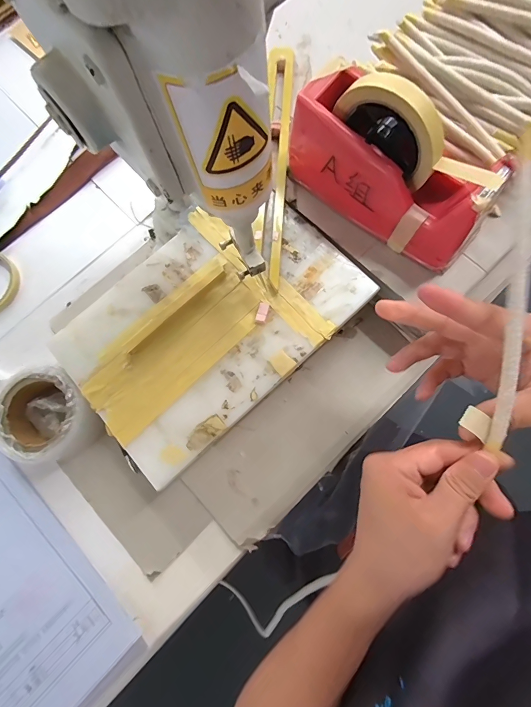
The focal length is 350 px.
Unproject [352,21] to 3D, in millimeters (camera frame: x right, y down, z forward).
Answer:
(109, -418, 445)

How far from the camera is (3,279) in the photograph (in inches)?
18.05

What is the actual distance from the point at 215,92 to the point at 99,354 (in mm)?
288

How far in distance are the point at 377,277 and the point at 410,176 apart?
9.6cm

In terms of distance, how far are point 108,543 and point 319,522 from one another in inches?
10.25

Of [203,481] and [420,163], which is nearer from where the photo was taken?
[420,163]

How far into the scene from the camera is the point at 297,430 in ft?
1.313

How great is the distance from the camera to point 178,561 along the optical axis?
1.233ft

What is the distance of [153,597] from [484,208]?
475 mm

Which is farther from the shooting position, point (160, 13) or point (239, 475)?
point (239, 475)

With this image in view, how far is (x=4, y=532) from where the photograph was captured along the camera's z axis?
39.3 cm

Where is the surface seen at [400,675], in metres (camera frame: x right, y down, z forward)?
(0.094, 0.223, 0.244)

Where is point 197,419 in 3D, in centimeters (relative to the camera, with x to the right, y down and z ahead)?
(-6.8, 6.5, 34.8)

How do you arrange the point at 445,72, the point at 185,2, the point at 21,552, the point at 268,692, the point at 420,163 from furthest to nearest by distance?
the point at 21,552 > the point at 445,72 > the point at 420,163 > the point at 268,692 > the point at 185,2

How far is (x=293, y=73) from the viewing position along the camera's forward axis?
42.6 cm

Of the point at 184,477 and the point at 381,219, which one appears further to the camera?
the point at 184,477

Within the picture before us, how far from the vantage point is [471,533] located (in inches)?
9.36

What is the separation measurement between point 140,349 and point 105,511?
18.7 centimetres

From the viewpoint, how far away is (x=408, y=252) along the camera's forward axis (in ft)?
1.184

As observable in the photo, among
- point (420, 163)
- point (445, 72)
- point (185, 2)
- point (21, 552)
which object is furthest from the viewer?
point (21, 552)

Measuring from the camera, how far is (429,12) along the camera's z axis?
1.179 feet

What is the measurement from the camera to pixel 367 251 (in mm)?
376

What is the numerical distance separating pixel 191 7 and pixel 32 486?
456 mm
